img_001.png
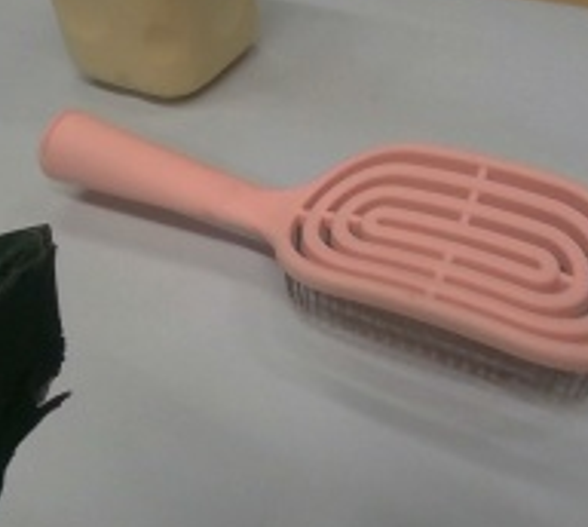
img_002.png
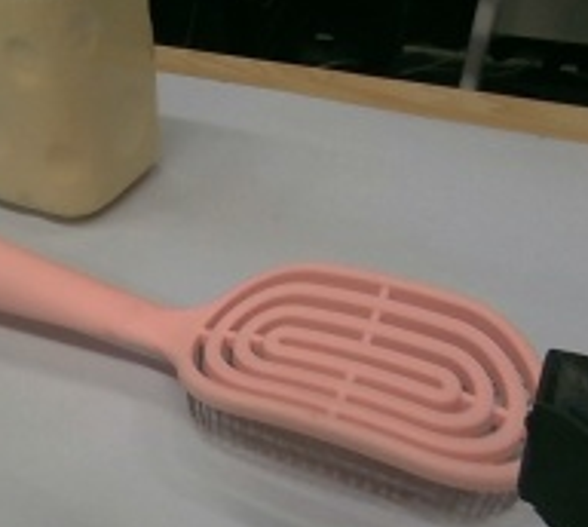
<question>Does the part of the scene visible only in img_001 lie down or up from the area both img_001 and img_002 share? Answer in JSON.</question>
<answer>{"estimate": "down"}</answer>
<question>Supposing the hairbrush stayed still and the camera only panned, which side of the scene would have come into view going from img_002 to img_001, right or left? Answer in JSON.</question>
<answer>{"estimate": "left"}</answer>
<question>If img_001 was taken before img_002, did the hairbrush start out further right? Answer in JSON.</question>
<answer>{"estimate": "yes"}</answer>
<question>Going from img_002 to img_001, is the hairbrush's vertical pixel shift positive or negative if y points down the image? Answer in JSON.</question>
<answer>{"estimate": "negative"}</answer>
